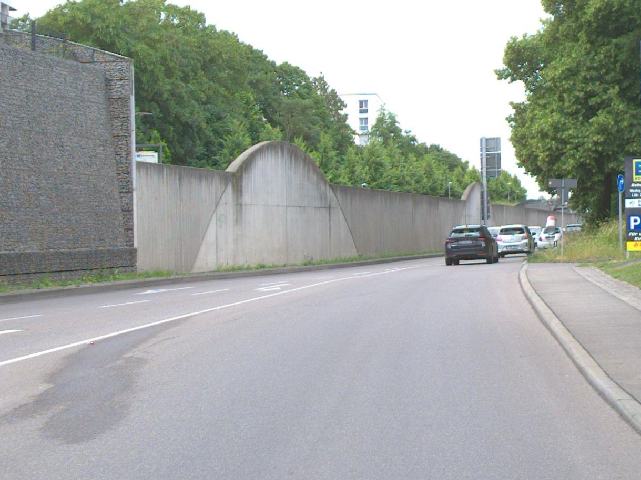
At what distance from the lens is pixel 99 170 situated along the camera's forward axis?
46.8 meters

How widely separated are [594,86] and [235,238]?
17.8m

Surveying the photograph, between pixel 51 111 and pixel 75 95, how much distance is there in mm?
1853

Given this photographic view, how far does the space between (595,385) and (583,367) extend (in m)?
1.80

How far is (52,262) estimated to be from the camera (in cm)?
4211

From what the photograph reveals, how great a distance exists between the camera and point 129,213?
48686 millimetres

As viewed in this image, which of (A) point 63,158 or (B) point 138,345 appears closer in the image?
(B) point 138,345

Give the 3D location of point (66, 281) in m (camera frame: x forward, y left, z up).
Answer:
(42.77, 6.03, -0.97)

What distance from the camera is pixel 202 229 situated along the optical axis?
54491mm

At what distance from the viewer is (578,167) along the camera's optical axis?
223ft

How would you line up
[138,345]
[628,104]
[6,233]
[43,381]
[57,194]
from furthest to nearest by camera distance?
[628,104] > [57,194] > [6,233] > [138,345] > [43,381]

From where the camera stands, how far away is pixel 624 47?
69.3 meters

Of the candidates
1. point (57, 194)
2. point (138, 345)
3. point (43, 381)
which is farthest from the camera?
point (57, 194)

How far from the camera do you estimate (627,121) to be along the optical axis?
67.0 meters

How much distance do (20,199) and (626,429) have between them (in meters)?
29.9

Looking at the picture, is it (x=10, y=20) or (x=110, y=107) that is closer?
(x=10, y=20)

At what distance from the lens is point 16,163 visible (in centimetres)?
4147

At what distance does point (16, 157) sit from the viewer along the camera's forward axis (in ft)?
136

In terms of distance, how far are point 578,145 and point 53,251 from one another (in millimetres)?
30303

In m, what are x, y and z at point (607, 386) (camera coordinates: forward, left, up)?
(15.90, -2.53, -1.28)

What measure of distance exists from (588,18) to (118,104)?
27.5 metres

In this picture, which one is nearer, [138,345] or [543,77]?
[138,345]

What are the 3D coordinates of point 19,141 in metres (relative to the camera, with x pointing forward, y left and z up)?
(41.83, 6.99, 2.28)
